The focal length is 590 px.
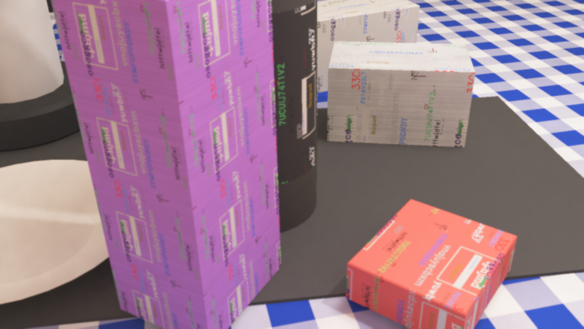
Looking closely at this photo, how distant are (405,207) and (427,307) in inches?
3.33

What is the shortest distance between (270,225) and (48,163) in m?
0.217

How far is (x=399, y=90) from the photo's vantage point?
19.40 inches

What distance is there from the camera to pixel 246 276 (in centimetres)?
34.0

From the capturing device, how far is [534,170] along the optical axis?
1.566 ft

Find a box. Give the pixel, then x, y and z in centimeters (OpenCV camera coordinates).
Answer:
(431, 269), at (7.9, 5.9, 33.4)

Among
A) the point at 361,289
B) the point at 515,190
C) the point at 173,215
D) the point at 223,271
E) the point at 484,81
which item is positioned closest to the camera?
the point at 173,215

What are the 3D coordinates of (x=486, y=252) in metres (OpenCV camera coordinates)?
(0.115, 0.052, 0.346)

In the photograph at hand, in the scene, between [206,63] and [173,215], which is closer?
[206,63]

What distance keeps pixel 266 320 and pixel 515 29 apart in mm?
619

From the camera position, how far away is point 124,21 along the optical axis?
0.241 metres

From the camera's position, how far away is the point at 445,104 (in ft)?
1.619

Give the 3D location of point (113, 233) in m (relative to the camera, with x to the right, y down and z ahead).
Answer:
(-0.096, 0.037, 0.316)

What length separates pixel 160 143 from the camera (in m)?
0.265

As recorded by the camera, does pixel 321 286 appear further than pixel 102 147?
Yes

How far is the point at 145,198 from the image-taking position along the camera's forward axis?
0.288m

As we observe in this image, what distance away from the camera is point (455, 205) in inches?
17.18

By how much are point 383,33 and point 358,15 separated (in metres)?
0.040
